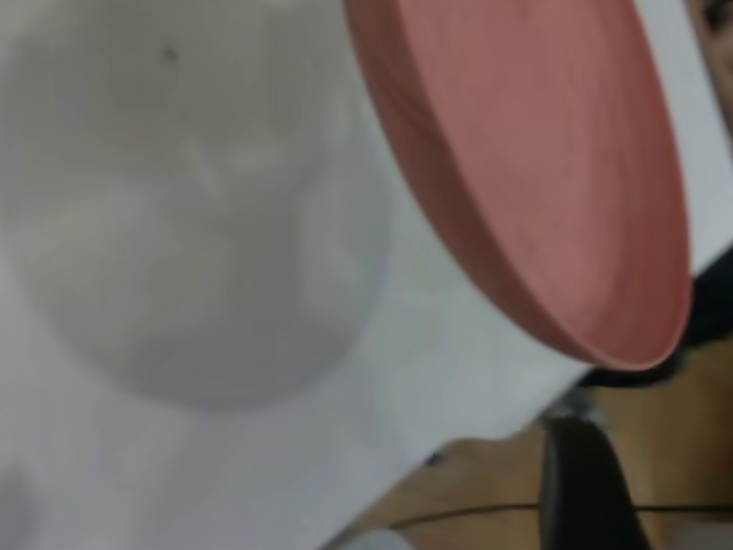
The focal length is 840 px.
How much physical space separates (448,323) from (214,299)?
0.148 metres

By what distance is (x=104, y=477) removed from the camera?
33.6 centimetres

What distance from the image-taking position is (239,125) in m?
0.407

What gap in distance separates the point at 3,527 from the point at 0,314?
78 mm

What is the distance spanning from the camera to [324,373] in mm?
412

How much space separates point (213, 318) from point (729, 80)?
4.219 ft

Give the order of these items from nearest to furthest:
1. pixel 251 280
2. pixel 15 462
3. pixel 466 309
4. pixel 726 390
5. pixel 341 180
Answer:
pixel 15 462, pixel 251 280, pixel 341 180, pixel 466 309, pixel 726 390

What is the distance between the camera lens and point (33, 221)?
1.108ft

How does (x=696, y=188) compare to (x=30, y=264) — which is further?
(x=696, y=188)

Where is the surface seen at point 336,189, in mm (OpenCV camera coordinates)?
(-16, -44, 438)

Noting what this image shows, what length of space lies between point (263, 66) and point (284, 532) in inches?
8.86

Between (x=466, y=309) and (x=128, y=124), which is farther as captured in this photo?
(x=466, y=309)

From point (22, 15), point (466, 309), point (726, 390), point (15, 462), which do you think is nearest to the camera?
point (15, 462)

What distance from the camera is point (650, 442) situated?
2.132 m

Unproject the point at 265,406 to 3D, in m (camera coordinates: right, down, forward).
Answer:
(-0.047, 0.061, 0.387)

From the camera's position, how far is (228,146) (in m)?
0.401

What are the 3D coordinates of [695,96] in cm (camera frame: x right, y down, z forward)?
(28.2, -15.3, 71.6)

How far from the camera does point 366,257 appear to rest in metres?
0.443

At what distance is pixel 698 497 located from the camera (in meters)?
2.251

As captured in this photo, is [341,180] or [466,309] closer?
[341,180]

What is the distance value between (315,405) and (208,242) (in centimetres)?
9.3

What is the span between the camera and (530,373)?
50.9cm
